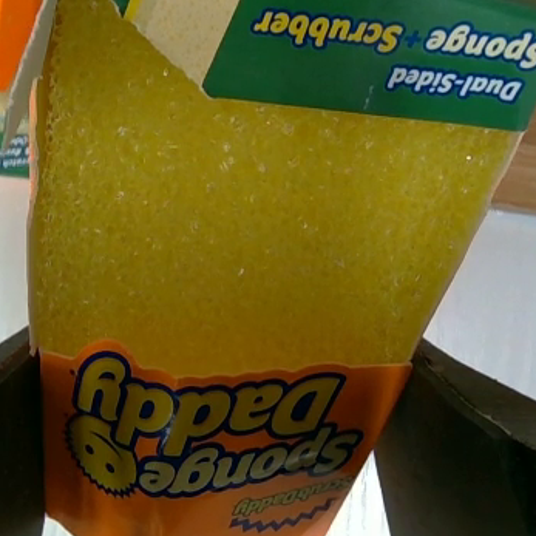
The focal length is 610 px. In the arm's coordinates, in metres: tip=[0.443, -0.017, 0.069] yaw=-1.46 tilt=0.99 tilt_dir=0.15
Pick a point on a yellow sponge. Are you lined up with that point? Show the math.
Yellow sponge: pixel (226, 237)
Where the gripper would land if it went straight down: (216, 328)
Gap right in the picture ≈ 0.007 m
Gap up in the picture ≈ 0.013 m
Picture right, in the arm's axes = (cos(yaw), sin(yaw)) = (cos(-1.46), sin(-1.46)) = (0.111, -0.994)
Picture up, in the arm's axes = (-sin(yaw), cos(yaw)) = (0.994, 0.111)
Move = gap right · picture right + gap up · picture up = 0.007 · (0.111, -0.994) + 0.013 · (0.994, 0.111) = (0.014, -0.006) m
New position = tip + move = (0.443, -0.017) + (0.014, -0.006) = (0.457, -0.023) m
Length of the move = √(0.014² + (-0.006)²) = 0.015 m
Lined up (within 0.02 m)? 0.015 < 0.02, so yes
